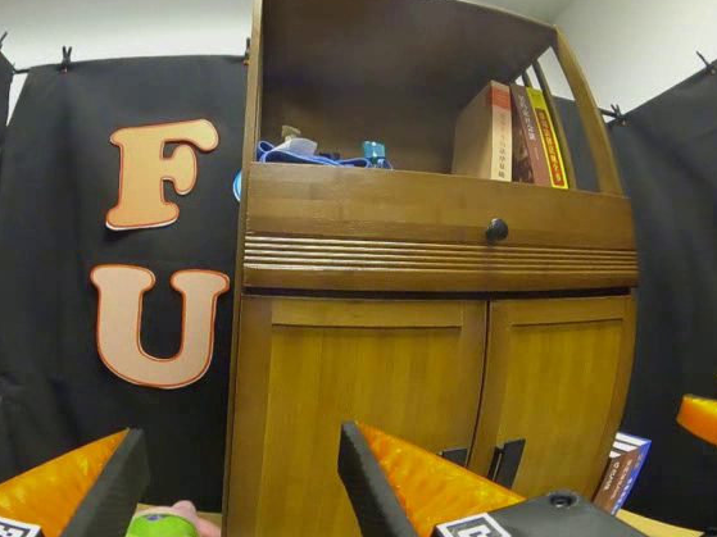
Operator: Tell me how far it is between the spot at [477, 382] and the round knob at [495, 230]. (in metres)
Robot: 0.207
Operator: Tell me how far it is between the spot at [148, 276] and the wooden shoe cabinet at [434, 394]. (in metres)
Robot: 0.688
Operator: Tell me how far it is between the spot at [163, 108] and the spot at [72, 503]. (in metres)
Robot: 1.105
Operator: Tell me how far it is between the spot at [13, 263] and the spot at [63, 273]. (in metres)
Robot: 0.141
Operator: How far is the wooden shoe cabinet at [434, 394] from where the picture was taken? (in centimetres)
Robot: 46.0
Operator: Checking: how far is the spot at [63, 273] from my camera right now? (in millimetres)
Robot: 808
